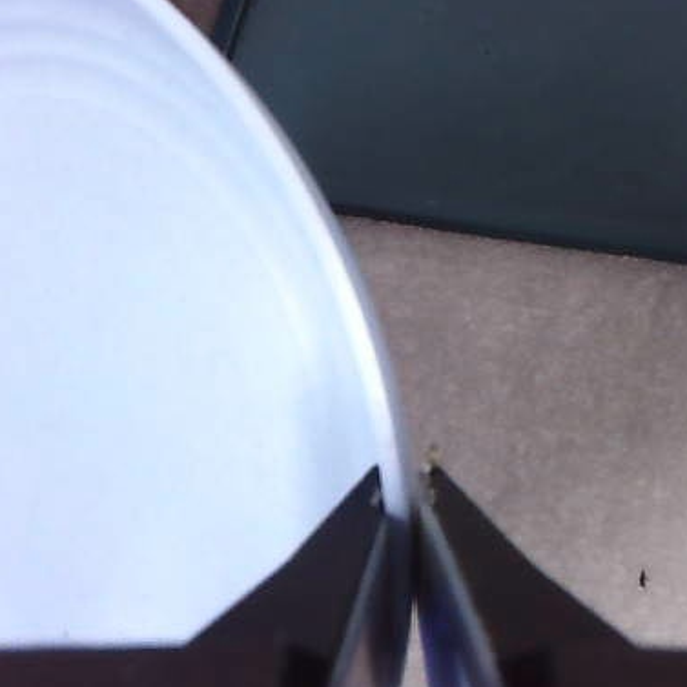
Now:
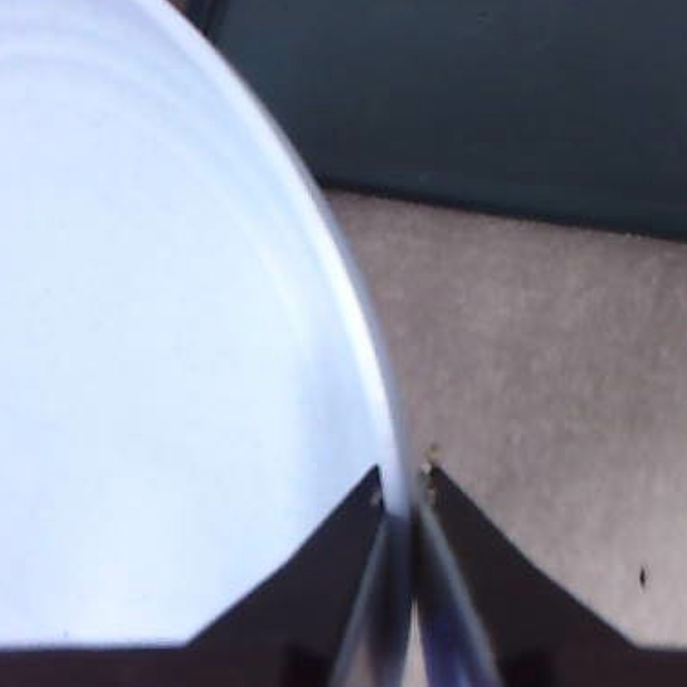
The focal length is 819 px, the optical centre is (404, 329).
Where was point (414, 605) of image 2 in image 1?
on the gripper
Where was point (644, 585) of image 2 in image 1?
[644, 587]
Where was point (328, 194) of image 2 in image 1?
[341, 218]
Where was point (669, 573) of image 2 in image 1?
[668, 574]
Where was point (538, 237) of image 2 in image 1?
[540, 258]
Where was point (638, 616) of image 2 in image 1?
[638, 617]
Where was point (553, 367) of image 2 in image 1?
[555, 380]
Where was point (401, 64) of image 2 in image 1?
[411, 98]
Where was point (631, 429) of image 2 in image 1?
[630, 438]
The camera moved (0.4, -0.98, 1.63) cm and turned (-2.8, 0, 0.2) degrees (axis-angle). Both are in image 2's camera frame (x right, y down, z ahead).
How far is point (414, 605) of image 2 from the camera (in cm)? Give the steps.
In image 1: it moves with the camera, so can't triangulate
Estimated depth: about 12.1 cm
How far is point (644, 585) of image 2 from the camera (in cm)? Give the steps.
In image 1: (644, 587)
Lens distortion: small
Corrected for the turn = (644, 587) rotated by (2.8, 0, -0.2) degrees = (641, 543)
Disparity in y = 543 - 585 = -42 px
Pixels from centre = 543 - 329 = 214 px
Depth = (focal length * move down - pixels from centre * move ahead) / disparity = (819 * (-0.98) - 214 * 1.63) / (-42) = (-802.62 - 348.82) / (-42) = -1151.44 / (-42) = 27.4 cm
